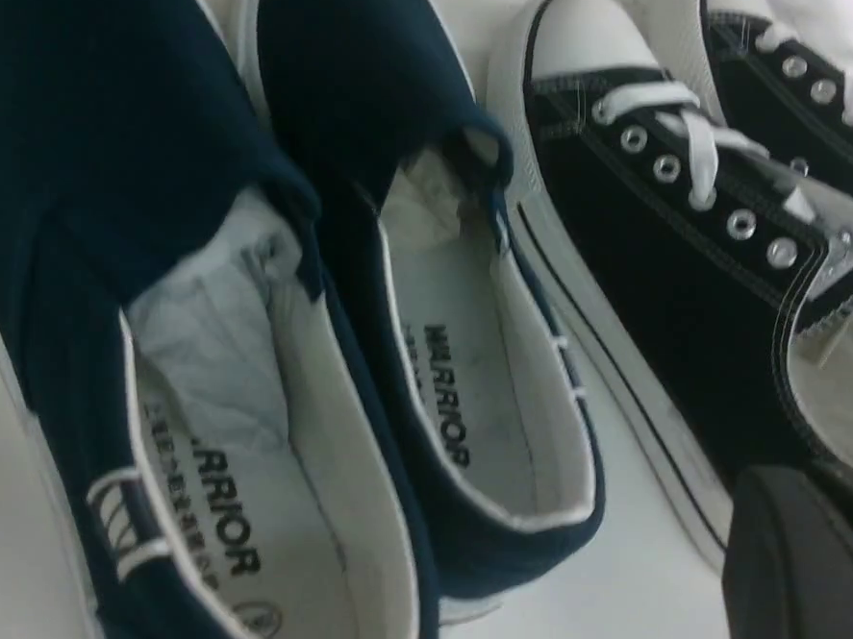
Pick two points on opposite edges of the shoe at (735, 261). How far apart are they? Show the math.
Physical size ~ 11.5 cm
Endpoints: (587, 350), (846, 196)
Apparent size = sqrt((846 - 587)**2 + (350 - 196)**2) = 301 px
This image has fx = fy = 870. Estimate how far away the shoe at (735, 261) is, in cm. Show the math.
Depth = focal length * physical size / apparent size = 870 * 11.5 / 301 = 33.2 cm
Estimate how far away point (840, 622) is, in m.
0.085
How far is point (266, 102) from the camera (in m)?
0.314
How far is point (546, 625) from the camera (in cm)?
29.5
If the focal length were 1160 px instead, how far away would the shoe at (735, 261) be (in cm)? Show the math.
Depth = focal length * physical size / apparent size = 1160 * 11.5 / 301 = 44.3 cm
